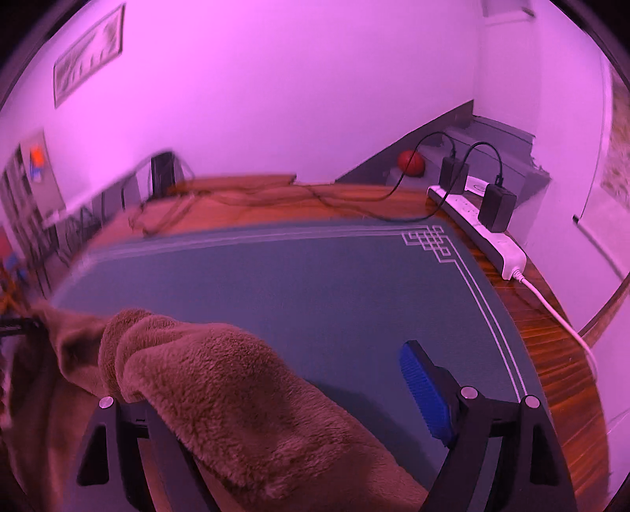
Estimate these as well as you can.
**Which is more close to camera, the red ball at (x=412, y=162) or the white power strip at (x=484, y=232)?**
The white power strip

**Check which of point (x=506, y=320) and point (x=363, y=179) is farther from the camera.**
Point (x=363, y=179)

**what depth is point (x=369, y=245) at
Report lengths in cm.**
Approximately 32.1 cm

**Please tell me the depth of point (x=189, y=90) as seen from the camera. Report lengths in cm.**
Approximately 121.2 cm

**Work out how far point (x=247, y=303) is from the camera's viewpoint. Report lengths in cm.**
Approximately 25.4 cm

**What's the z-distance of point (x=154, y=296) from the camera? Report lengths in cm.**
Approximately 26.6 cm

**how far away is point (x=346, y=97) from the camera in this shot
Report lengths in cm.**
Approximately 136.0 cm

